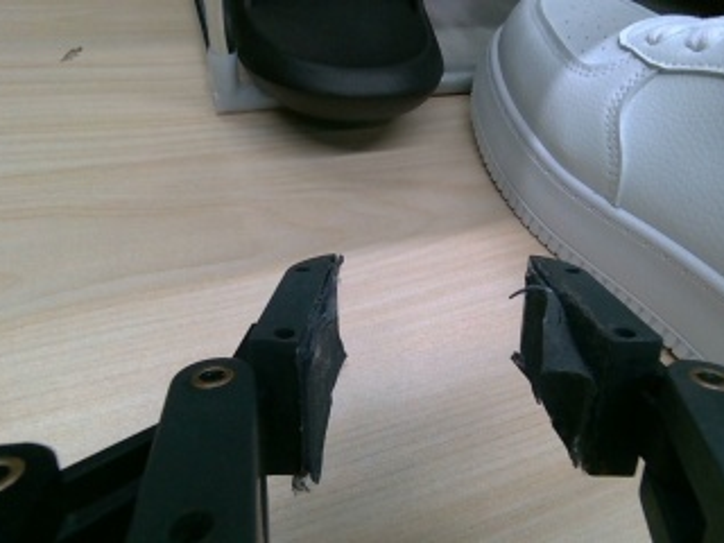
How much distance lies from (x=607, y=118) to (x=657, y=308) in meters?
0.07

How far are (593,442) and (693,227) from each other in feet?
0.32

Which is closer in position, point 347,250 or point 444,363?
point 444,363

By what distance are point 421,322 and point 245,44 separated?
0.440ft

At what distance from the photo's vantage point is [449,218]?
0.633 ft

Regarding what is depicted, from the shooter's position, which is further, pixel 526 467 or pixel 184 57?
pixel 184 57

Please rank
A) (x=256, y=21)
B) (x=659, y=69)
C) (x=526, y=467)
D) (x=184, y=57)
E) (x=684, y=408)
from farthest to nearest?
1. (x=184, y=57)
2. (x=256, y=21)
3. (x=659, y=69)
4. (x=526, y=467)
5. (x=684, y=408)

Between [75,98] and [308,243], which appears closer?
[308,243]

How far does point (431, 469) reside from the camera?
128 millimetres

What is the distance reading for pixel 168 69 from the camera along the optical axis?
245 mm

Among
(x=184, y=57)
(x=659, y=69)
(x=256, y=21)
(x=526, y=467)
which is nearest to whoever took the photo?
(x=526, y=467)

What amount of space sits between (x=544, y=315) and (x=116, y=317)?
0.12 metres

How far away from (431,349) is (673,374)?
0.09 meters

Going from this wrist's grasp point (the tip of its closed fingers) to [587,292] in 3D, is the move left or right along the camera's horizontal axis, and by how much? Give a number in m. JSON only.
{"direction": "right", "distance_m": 0.024}

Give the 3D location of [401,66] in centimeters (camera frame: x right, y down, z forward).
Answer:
(1.6, -8.1, 19.2)

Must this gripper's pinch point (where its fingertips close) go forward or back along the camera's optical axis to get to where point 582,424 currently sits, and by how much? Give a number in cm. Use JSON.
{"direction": "back", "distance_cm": 3.5}

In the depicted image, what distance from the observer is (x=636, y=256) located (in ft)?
0.51

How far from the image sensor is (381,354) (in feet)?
0.49

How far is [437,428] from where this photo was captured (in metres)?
0.14

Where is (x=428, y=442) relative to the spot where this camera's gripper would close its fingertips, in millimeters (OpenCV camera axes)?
(1, 40, 21)

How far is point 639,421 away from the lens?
7.3 centimetres

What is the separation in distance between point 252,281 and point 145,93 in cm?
12.4

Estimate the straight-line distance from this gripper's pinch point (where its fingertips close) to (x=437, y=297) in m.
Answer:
0.06

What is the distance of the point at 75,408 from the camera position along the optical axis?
0.13 metres

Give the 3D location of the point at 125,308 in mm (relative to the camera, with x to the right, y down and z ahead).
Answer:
(-71, 11, 152)

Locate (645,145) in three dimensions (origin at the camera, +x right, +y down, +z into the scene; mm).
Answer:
(90, -40, 150)

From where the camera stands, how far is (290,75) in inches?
7.38
